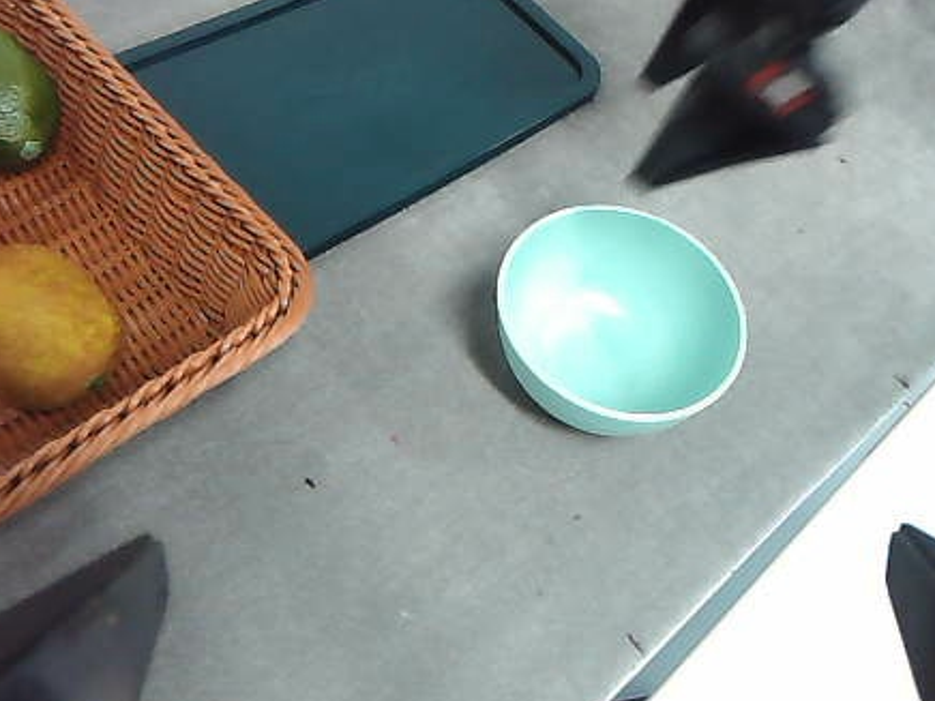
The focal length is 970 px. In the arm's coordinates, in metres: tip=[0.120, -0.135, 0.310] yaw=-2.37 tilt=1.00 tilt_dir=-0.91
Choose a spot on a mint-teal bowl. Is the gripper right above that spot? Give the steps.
Mint-teal bowl: pixel (616, 309)
Going straight down, the gripper lands: below the image
Error right in the image ≈ 0.093 m
Error up in the image ≈ 0.262 m
Image right, in the arm's axes = (cos(yaw), sin(yaw)) = (cos(-2.37), sin(-2.37)) = (-0.717, -0.697)
Image up, in the arm's axes = (-sin(yaw), cos(yaw)) = (0.697, -0.717)
Move = error right × image right + error up × image up = 0.093 × (-0.717, -0.697) + 0.262 × (0.697, -0.717) = (0.116, -0.253) m
Target = tip + move = (0.120, -0.135) + (0.116, -0.253) = (0.236, -0.388) m
Distance to move = √(0.116² + (-0.253)²) = 0.278 m
Lined up (within 0.02 m)? 0.278 ≥ 0.02, so no
